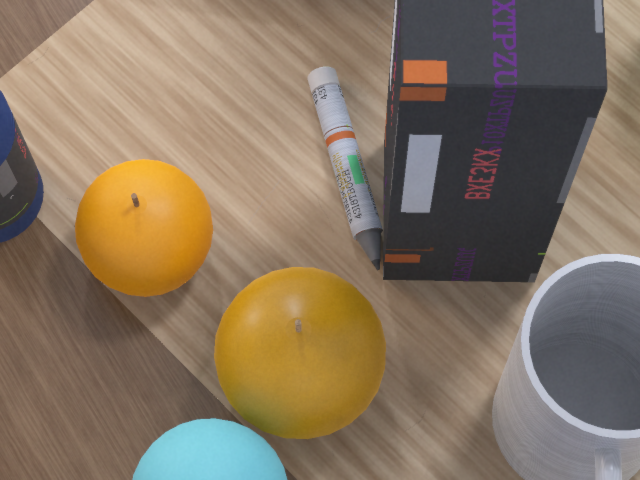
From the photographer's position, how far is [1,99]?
65.4 centimetres

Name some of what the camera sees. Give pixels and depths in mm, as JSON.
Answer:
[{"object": "marker", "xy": [346, 161], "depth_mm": 720}]

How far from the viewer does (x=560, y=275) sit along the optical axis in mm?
593

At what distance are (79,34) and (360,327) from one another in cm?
22.5

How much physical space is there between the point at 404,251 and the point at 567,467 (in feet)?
0.389

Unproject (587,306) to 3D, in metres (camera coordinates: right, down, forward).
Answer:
(0.112, 0.028, 0.648)

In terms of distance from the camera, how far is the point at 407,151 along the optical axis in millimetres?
575

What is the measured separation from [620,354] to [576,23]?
0.207m

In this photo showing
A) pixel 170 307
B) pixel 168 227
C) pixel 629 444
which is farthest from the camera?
pixel 170 307

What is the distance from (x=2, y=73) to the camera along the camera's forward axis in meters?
0.753

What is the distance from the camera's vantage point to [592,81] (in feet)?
1.716

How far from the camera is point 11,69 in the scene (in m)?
0.754

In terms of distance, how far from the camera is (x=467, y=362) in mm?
700

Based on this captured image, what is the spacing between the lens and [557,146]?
56.8 cm

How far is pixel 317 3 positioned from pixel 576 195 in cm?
15.9

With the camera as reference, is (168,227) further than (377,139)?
No

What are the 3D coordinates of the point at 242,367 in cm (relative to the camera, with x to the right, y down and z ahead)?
(-3.2, 5.3, 63.9)

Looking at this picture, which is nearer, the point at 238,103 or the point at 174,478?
the point at 174,478
